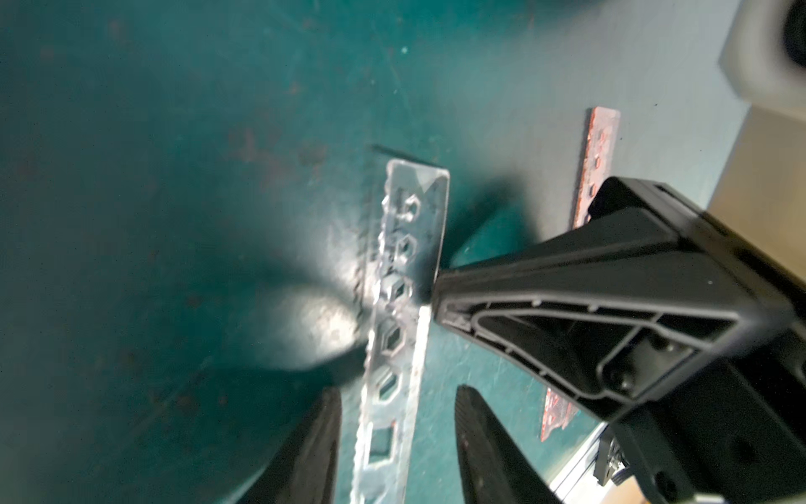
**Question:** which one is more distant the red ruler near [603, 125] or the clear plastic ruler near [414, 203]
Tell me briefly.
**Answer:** The red ruler is further.

